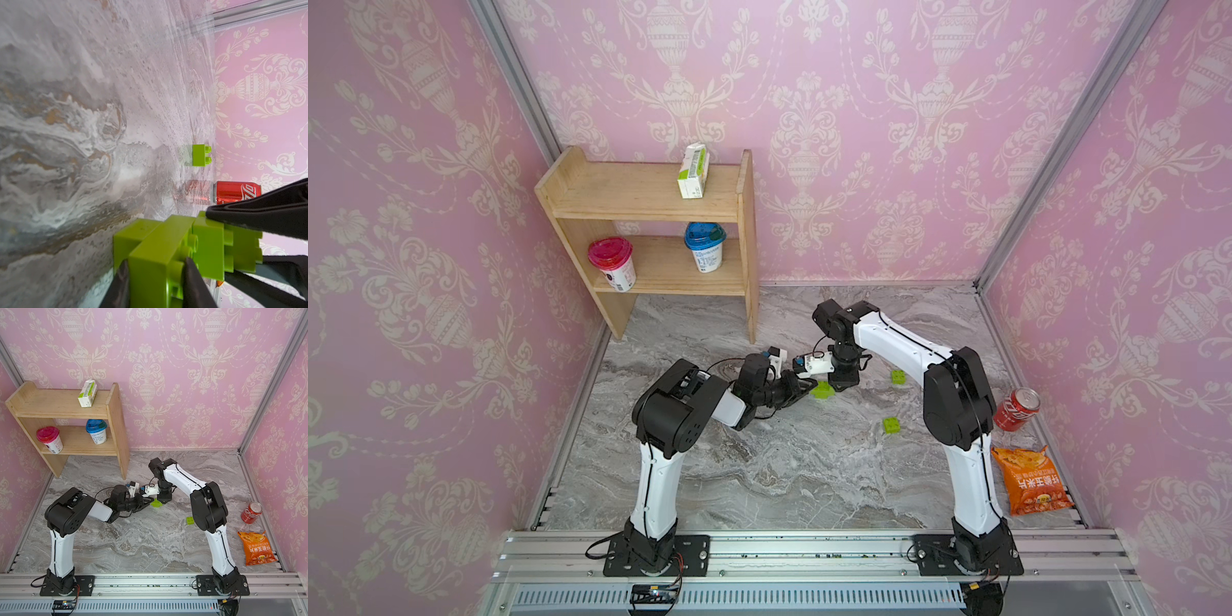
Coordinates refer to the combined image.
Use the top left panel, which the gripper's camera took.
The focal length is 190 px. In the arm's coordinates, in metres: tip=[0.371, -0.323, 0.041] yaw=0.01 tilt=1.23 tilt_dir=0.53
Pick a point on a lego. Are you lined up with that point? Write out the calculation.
Lego: pixel (158, 242)
Going straight down, the gripper lands at: (109, 256)
Error right in the picture ≈ 0.002 m
Error up in the picture ≈ 0.010 m
Picture right, in the arm's axes = (cos(yaw), sin(yaw)) = (cos(0.01), sin(0.01)) = (1.000, 0.010)
Picture up, in the arm's axes = (-sin(yaw), cos(yaw)) = (-0.010, 1.000)
Move = error right * picture right + error up * picture up = 0.002 * (1.000, 0.010) + 0.010 * (-0.010, 1.000) = (0.002, 0.010) m
Target = tip + move = (0.371, -0.323) + (0.002, 0.010) = (0.373, -0.313) m
Length of the move = sqrt(0.002^2 + 0.010^2) = 0.010 m
Lined up (within 0.02 m)? 0.010 < 0.02, so yes
